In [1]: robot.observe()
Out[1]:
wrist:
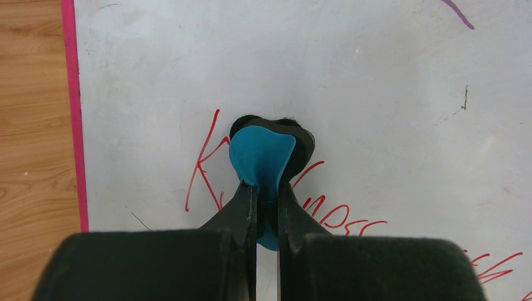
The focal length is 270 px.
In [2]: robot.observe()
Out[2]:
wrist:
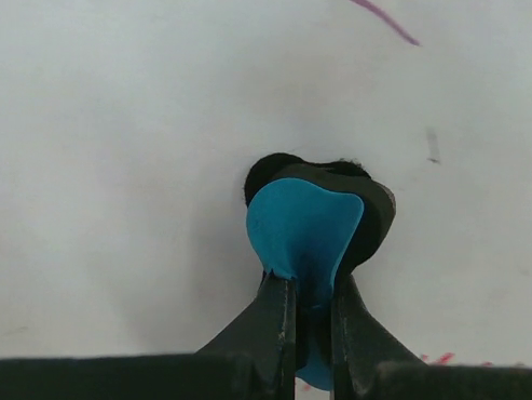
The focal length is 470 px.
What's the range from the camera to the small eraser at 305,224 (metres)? 0.117
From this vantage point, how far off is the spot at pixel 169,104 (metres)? 0.129
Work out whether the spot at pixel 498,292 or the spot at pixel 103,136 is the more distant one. spot at pixel 498,292
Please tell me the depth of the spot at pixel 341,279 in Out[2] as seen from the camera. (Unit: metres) 0.123
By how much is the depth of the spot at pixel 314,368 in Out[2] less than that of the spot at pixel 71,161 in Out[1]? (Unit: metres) 0.146
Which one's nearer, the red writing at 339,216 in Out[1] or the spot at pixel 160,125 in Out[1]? spot at pixel 160,125 in Out[1]
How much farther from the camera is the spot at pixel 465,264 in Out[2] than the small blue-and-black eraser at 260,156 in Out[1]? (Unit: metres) 0.029
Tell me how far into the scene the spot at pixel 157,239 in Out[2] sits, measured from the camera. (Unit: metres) 0.151
